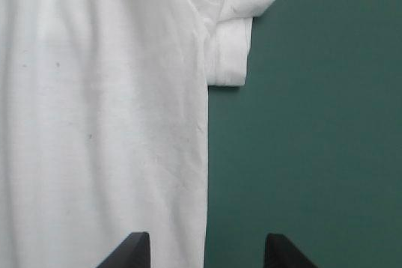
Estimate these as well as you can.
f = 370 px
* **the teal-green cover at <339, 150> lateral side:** Right.
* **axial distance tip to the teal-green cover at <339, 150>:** 14.6 centimetres.
